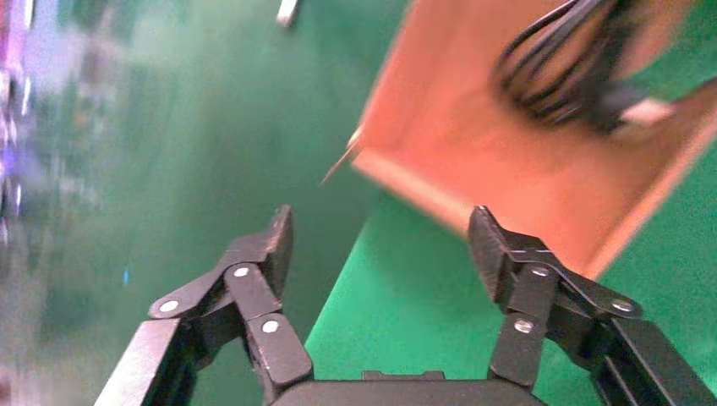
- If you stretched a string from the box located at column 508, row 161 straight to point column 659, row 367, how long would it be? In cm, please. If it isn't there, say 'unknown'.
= 19.8
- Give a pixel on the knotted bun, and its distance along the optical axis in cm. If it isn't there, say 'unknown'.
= unknown
